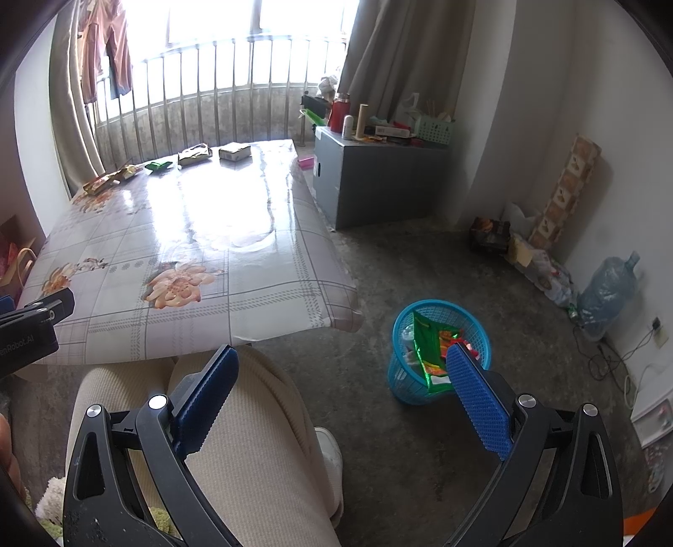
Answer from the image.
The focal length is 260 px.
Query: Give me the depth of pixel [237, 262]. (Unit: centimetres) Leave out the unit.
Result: 28.9
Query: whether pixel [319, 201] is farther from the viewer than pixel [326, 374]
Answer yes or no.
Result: yes
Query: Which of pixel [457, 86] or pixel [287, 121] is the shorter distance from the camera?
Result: pixel [457, 86]
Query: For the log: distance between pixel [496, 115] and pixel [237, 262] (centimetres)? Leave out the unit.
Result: 122.7
